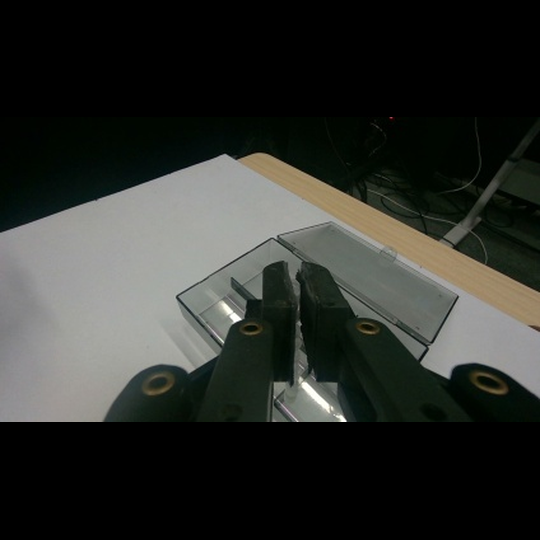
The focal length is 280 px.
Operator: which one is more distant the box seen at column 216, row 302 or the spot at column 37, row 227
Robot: the spot at column 37, row 227
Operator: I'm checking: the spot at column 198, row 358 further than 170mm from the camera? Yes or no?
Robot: yes
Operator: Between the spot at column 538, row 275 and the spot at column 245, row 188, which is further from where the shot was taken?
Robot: the spot at column 538, row 275
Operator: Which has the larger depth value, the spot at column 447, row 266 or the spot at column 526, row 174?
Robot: the spot at column 526, row 174
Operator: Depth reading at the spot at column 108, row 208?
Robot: 400mm
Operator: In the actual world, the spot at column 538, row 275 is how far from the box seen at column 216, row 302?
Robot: 1638mm
